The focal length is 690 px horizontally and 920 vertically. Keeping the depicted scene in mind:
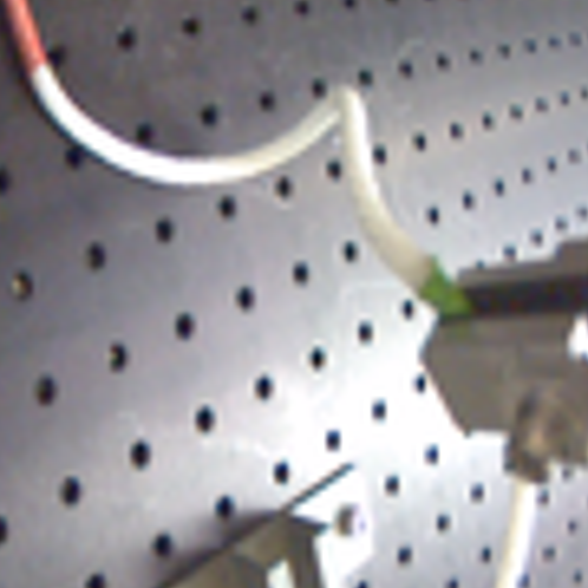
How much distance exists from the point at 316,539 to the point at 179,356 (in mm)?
65

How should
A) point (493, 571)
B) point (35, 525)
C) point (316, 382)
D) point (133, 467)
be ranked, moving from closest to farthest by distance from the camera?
point (35, 525), point (133, 467), point (316, 382), point (493, 571)

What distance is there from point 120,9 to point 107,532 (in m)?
0.13

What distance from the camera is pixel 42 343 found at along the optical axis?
0.20 m

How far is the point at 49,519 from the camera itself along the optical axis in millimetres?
199

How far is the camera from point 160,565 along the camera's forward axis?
220 millimetres

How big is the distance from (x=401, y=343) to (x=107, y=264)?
0.422ft

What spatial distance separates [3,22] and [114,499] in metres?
0.12

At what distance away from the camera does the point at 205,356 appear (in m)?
0.23

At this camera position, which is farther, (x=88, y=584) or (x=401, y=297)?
(x=401, y=297)

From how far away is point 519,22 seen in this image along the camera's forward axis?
13.53 inches

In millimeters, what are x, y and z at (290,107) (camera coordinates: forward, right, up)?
(257, -1, 53)

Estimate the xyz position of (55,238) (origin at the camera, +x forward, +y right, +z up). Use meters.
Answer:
(0.204, -0.074, 0.013)

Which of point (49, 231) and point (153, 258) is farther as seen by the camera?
point (153, 258)

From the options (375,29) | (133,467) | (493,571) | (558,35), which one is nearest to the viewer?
(133,467)

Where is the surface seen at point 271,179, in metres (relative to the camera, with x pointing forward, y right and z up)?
(0.251, -0.008, 0.031)

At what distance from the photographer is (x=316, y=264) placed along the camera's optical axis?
0.26 metres

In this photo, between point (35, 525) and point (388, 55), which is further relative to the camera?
point (388, 55)

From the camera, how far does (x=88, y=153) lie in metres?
0.21

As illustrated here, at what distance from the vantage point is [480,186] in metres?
0.32

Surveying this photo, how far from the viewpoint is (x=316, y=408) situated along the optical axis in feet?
0.85

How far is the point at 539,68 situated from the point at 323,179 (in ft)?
0.53

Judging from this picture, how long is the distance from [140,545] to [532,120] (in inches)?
10.06
